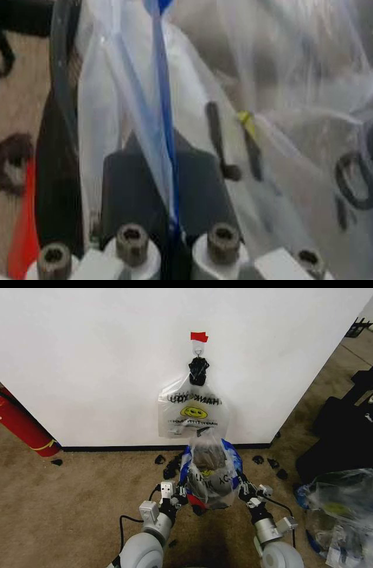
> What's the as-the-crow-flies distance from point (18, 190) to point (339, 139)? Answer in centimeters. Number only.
33.1
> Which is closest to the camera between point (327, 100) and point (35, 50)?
point (327, 100)
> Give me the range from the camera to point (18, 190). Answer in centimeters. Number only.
41.8
